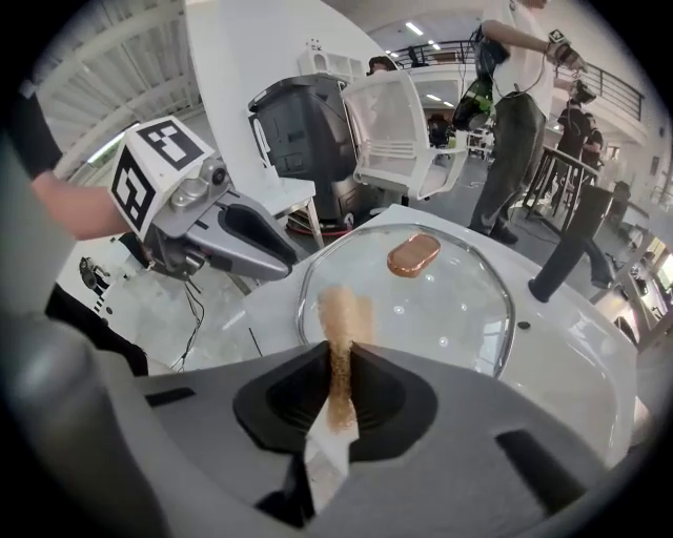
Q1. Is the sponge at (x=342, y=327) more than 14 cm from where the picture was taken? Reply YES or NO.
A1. NO.

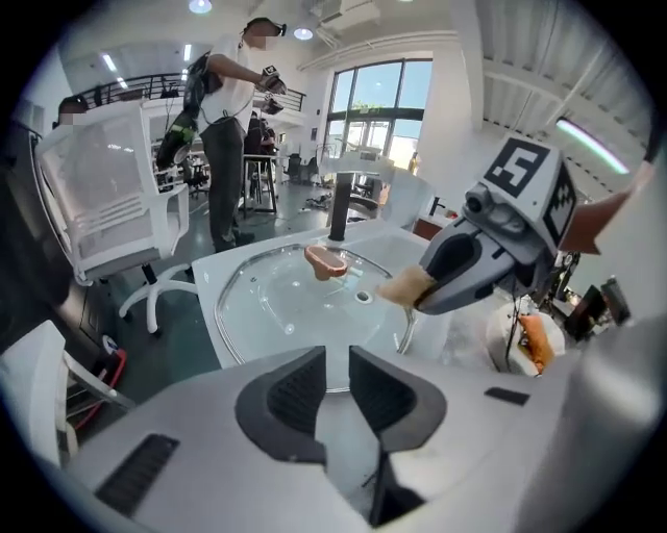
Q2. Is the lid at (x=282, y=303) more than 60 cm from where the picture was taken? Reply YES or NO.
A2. NO.

